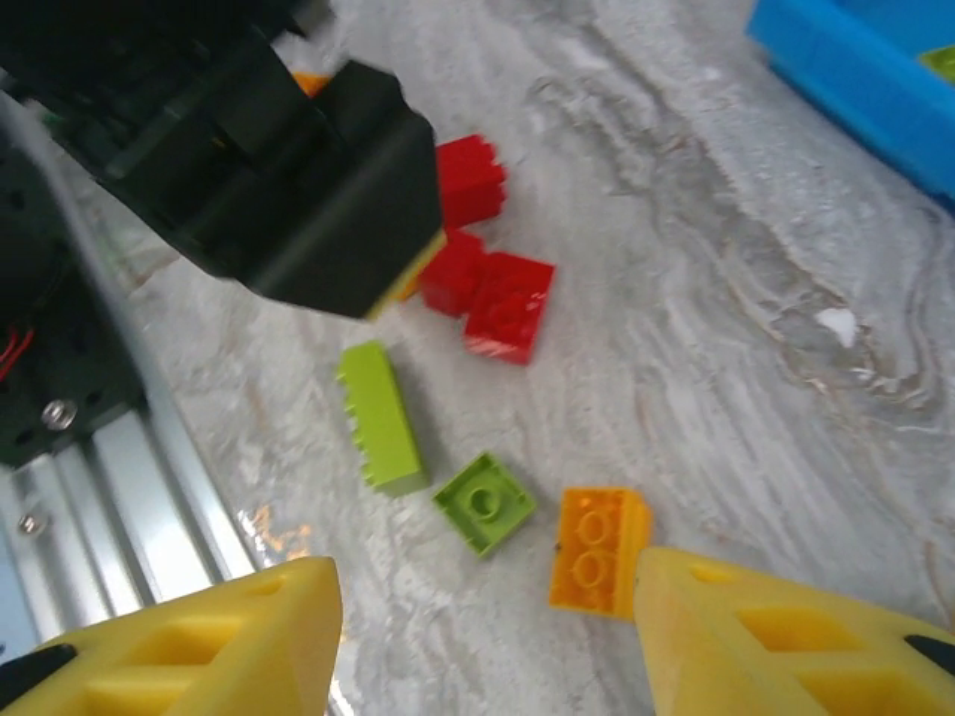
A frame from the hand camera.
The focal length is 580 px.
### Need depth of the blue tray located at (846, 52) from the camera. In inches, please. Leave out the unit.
11.7

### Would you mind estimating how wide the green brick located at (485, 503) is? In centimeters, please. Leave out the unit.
3.1

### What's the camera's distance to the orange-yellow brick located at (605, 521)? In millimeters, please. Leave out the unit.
228

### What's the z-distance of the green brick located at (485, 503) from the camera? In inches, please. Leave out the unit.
9.5

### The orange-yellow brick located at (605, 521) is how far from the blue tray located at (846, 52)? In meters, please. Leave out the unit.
0.270

